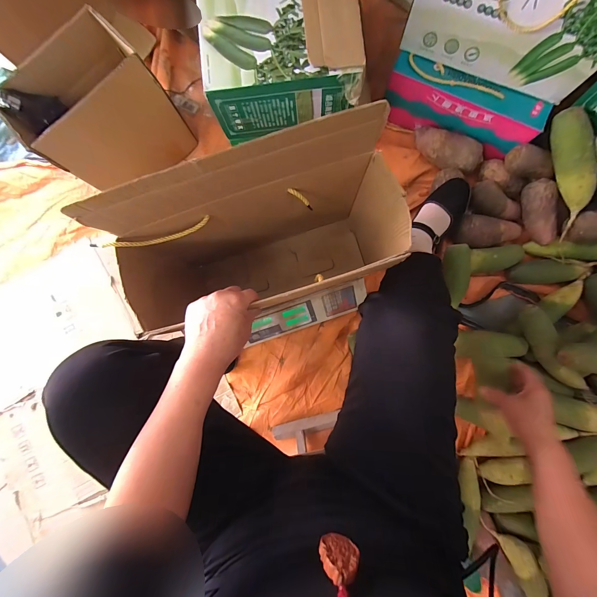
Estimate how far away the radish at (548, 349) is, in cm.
58.8
